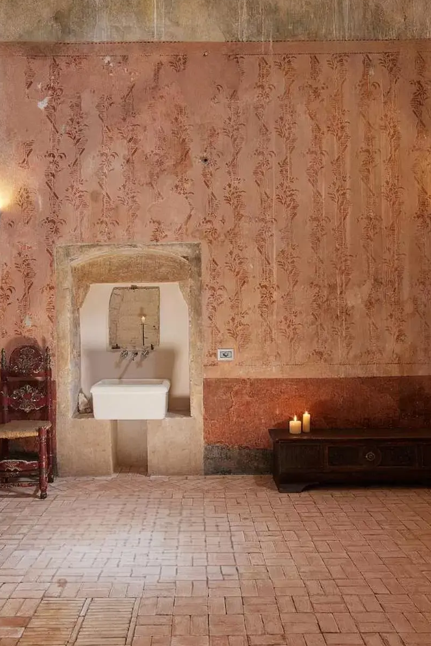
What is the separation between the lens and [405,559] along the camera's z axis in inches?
176

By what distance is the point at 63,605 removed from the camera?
12.6ft

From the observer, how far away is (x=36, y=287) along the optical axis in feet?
20.2

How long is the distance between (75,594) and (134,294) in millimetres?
3393

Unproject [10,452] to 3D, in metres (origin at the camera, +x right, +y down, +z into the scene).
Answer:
(-1.87, 1.16, 6.17)

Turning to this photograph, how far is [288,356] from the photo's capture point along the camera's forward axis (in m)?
6.24

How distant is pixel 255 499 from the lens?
5.66 metres

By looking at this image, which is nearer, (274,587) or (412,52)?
(274,587)

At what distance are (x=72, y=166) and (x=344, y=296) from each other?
280 centimetres

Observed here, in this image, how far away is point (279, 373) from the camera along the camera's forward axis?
625 centimetres

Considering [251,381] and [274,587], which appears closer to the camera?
[274,587]

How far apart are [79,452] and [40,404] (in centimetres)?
59

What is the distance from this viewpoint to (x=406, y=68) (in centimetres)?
605

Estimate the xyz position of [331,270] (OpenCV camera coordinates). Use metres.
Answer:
(1.07, -0.49, 6.19)

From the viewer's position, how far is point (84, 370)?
6.88m

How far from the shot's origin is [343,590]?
4026 mm

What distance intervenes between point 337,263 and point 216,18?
2555 mm

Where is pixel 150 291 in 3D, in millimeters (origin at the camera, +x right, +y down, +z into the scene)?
(-676, -334, 6837)

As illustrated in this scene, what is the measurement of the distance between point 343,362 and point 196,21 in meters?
3.45

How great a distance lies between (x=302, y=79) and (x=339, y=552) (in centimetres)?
401
